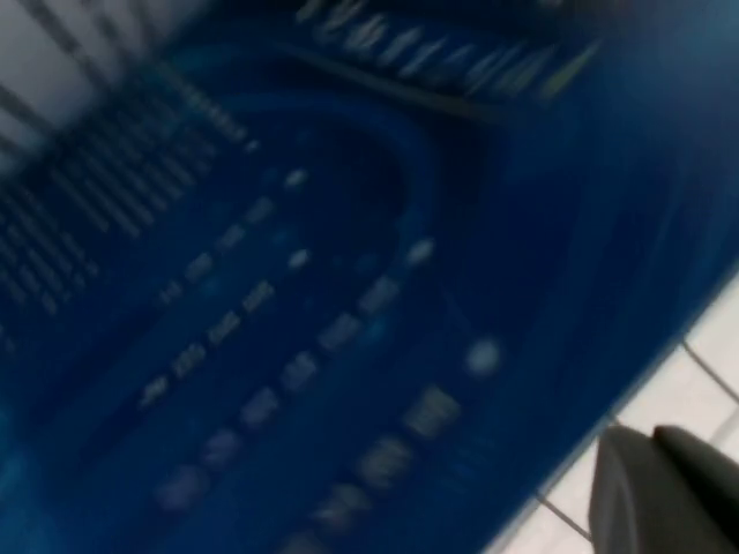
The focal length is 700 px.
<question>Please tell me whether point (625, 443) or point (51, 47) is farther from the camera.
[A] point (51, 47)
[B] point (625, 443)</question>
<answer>A</answer>
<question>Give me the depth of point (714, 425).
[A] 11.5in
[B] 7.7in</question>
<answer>A</answer>
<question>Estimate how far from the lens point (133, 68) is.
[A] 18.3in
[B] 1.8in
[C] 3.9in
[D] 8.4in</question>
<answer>D</answer>
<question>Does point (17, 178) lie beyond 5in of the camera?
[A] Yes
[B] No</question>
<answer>A</answer>
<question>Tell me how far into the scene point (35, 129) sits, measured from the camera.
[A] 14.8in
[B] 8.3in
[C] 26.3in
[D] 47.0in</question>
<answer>B</answer>
